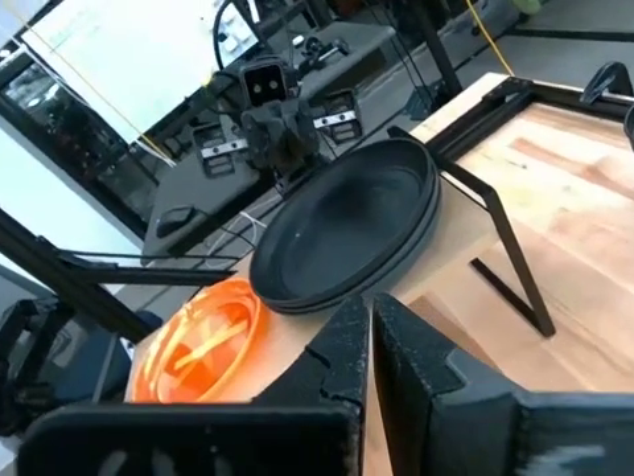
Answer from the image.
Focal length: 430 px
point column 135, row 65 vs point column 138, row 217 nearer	point column 135, row 65
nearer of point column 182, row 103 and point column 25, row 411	point column 25, row 411
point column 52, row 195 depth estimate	3.1 m
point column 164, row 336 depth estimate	0.5 m
